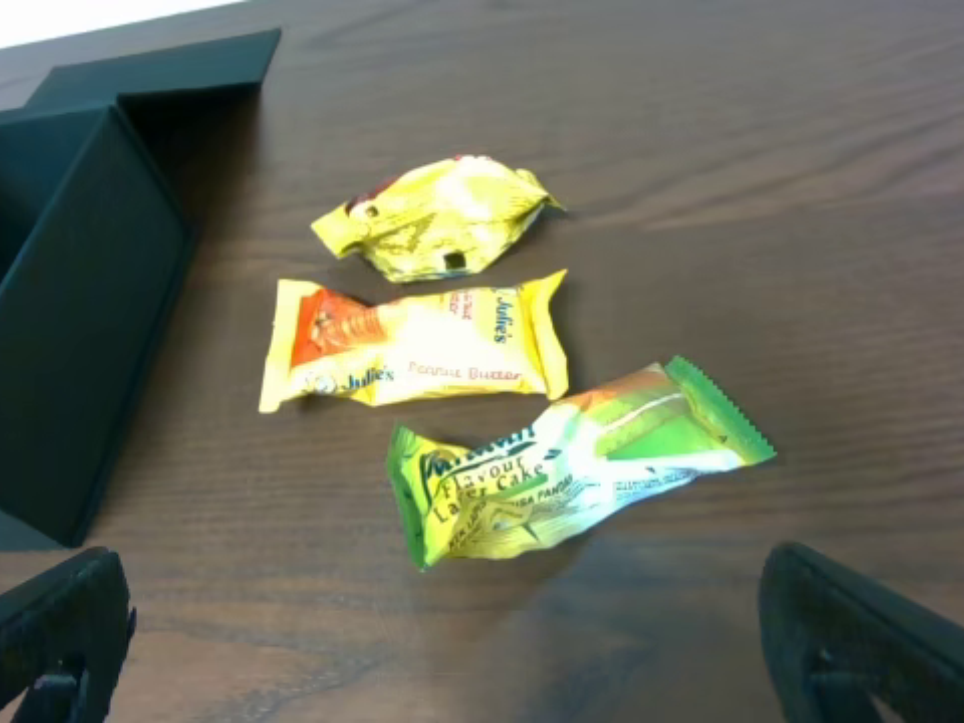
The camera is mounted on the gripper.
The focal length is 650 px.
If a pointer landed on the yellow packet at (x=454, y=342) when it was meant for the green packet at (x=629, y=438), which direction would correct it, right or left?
right
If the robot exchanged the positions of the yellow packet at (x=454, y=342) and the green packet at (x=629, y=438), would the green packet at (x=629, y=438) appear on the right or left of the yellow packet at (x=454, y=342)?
left
